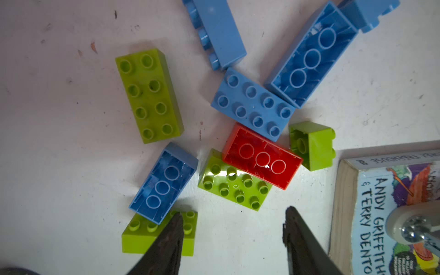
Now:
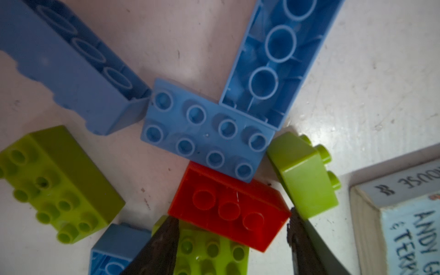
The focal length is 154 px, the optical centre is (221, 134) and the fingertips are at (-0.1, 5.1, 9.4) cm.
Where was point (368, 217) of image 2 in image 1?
[349, 177]
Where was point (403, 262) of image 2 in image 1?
[363, 212]
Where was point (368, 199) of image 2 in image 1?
[352, 165]
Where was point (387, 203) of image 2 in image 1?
[363, 168]
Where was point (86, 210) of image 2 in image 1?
[171, 118]
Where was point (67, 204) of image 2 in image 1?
[163, 107]
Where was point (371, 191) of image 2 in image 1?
[354, 161]
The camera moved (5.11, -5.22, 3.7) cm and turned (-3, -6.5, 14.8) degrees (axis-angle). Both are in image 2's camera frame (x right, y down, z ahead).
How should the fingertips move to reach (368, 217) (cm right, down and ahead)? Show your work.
Match in image 1: (349, 177)
Lens distortion: small
With the camera's turn undone = (349, 177) rotated by (3, 6.5, -14.8) degrees = (387, 133)
Parallax in y = 133 − 217 = -84 px
Pixels from centre = 133 − 134 = -1 px
Depth = (focal length × move down − pixels from centre × move ahead) / parallax = (154 × (-5.22) − (-1) × 3.7) / (-84) = (-803.88 − (-3.7)) / (-84) = -800.18 / (-84) = 9.5 cm
Right of the camera ≈ 9.1 cm
Down from the camera ≈ 4.8 cm
From the fingertips = (right, down, depth) − fingertips = (9.1, 4.8, 9.5) − (-0.1, 5.1, 9.4) = (9.2, -0.3, 0.1) cm
Between the fingers? no
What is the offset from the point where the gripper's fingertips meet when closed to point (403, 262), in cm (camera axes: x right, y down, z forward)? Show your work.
Match in image 1: (363, 212)
Lens distortion: small
With the camera's turn undone = (363, 212) rotated by (3, 6.5, -14.8) degrees = (413, 167)
Parallax in y = 167 − 262 = -95 px
Pixels from centre = 167 − 134 = 33 px
Depth = (focal length × move down − pixels from centre × move ahead) / parallax = (154 × (-5.22) − 33 × 3.7) / (-95) = (-803.88 − 122.1) / (-95) = -925.98 / (-95) = 9.7 cm
Right of the camera ≈ 11.4 cm
Down from the camera ≈ 7.6 cm
From the fingertips = (right, down, depth) − fingertips = (11.4, 7.6, 9.7) − (-0.1, 5.1, 9.4) = (11.5, 2.5, 0.3) cm
Between the fingers? no
